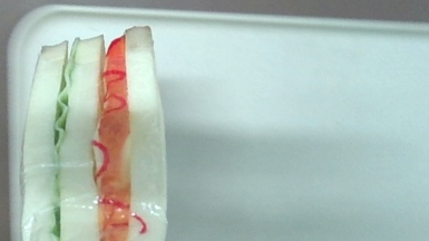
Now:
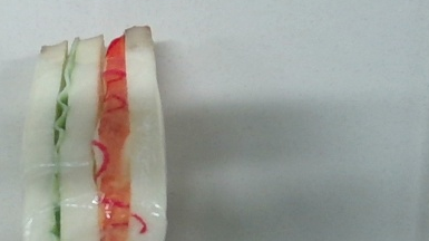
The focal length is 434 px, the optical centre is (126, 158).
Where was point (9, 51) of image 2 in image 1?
[236, 105]
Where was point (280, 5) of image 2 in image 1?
[428, 99]
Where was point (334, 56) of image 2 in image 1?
out of view
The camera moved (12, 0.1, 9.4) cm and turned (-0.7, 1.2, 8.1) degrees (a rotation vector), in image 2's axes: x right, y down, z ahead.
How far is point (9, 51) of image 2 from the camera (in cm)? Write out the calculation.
In image 1: (236, 105)
Lens distortion: small
Corrected for the turn = (236, 105) rotated by (0.7, -1.2, -8.1) degrees = (218, 86)
Disparity in x = 218 − 9 = 209 px
Pixels from centre = 218 − 126 = 92 px
Depth = (focal length × move right − pixels from centre × move ahead) / disparity = (434 × 12 − 92 × 9.4) / 209 = (5208 − 864.8) / 209 = 4343.2 / 209 = 20.8 cm
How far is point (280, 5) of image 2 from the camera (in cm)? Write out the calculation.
In image 1: (428, 99)
Lens distortion: small
Corrected for the turn = (428, 99) rotated by (0.7, -1.2, -8.1) degrees = (404, 54)
Disparity in x = 404 − 280 = 124 px
Pixels from centre = 404 − 126 = 278 px
Depth = (focal length × move right − pixels from centre × move ahead) / disparity = (434 × 12 − 278 × 9.4) / 124 = (5208 − 2613.2) / 124 = 2594.8 / 124 = 20.9 cm
